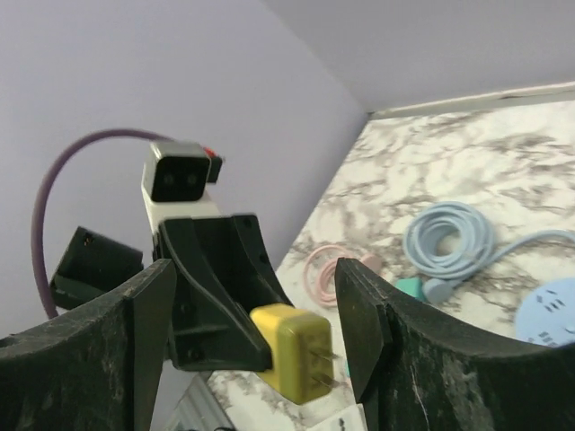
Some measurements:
Measured against the round blue socket at pixel [574, 309], the seated yellow adapter at pixel [296, 331] falls to the left in the image.
the depth move for the seated yellow adapter at pixel [296, 331] to reach the round blue socket at pixel [574, 309], relative to the camera, is farther
